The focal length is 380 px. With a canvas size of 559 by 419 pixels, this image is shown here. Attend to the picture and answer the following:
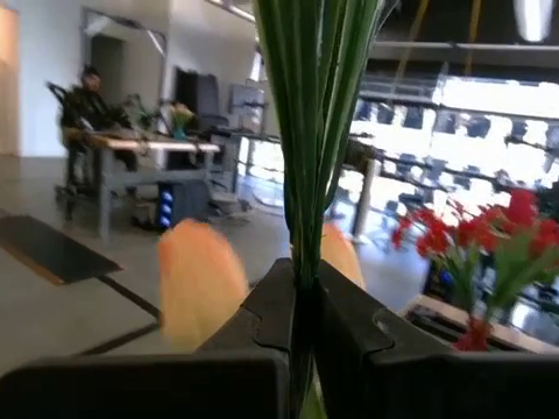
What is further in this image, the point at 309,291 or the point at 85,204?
the point at 85,204

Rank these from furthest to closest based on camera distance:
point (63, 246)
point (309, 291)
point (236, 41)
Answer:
point (236, 41), point (63, 246), point (309, 291)

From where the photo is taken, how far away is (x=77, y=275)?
2.50 meters

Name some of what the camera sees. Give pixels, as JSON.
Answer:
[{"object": "cream buds", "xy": [202, 279]}]

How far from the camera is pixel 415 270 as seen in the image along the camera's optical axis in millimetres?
3809

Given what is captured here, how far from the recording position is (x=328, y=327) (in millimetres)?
79

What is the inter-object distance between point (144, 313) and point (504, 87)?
13.509ft

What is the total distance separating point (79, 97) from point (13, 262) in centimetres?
174.4

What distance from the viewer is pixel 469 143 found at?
4.12 meters

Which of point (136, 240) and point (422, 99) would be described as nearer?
point (136, 240)

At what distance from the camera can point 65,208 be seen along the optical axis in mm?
3677

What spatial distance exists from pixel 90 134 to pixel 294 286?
140.52 inches

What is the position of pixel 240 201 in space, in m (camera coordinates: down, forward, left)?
(-0.094, 4.754, 0.496)

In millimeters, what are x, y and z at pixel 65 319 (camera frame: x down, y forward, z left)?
(602, 2006, 1169)

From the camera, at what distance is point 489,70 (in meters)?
4.16

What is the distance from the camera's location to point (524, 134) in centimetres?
376.8

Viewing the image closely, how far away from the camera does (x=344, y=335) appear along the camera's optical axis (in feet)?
0.23

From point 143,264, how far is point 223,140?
6.773ft
